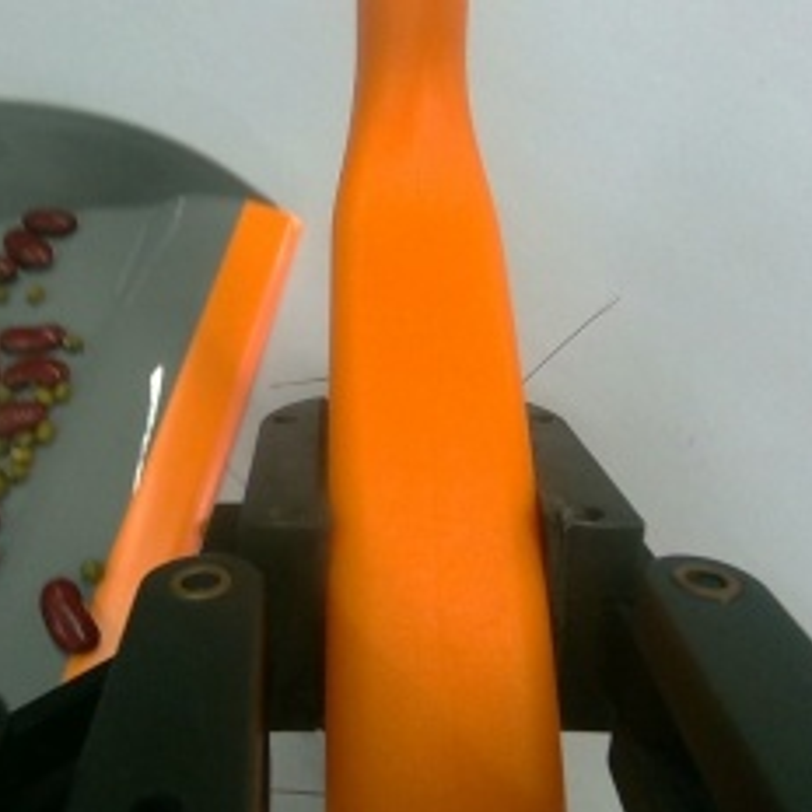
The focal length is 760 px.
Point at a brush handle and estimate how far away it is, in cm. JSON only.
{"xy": [439, 677], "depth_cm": 7.4}
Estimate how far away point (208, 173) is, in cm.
21.9
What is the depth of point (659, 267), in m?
0.204
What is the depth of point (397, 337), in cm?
9.4
